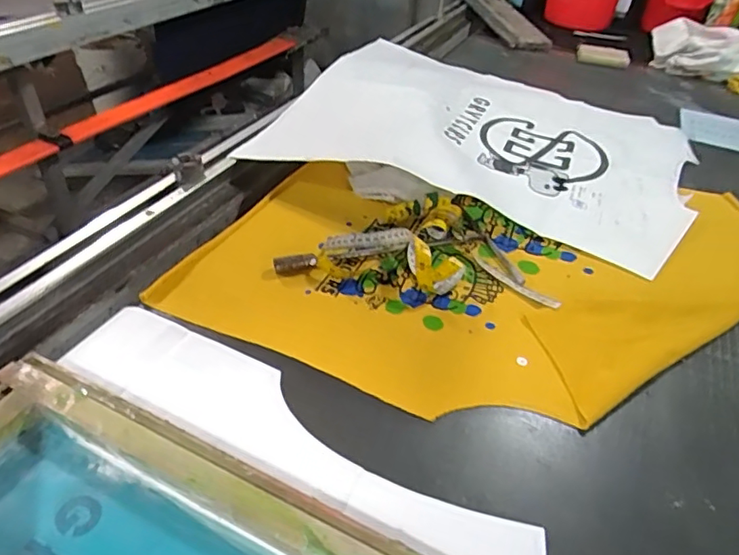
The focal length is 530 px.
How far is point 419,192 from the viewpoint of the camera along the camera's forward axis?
2.370 ft

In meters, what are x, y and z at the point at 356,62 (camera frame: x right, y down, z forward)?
(-0.023, -0.398, 0.990)

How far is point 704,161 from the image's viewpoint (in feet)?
2.944

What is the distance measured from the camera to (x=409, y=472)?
1.484 ft

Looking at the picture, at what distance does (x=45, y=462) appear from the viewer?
0.439 meters

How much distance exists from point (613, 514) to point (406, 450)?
0.176 m

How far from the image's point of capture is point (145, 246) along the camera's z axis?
0.660 metres

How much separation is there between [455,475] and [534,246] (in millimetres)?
354

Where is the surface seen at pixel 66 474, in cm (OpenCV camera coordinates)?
(-24.4, 15.9, 43.1)

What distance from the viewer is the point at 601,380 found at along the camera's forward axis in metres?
0.533

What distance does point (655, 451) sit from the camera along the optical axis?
1.598 ft

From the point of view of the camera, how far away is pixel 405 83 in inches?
37.79

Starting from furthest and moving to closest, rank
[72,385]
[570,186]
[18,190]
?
[18,190] → [570,186] → [72,385]

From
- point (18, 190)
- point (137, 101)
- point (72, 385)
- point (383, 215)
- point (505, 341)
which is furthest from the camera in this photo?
point (18, 190)

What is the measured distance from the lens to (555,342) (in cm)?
57.1

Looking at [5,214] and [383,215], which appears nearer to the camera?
[383,215]

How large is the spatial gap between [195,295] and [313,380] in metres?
0.179

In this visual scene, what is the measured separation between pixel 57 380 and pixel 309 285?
0.271 metres

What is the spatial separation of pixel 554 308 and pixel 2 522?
1.789ft

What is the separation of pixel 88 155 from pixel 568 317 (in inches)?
85.92

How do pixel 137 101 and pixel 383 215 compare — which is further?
pixel 137 101

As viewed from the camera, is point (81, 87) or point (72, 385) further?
point (81, 87)

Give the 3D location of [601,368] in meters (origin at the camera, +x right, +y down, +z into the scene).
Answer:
(0.236, 0.092, 0.542)
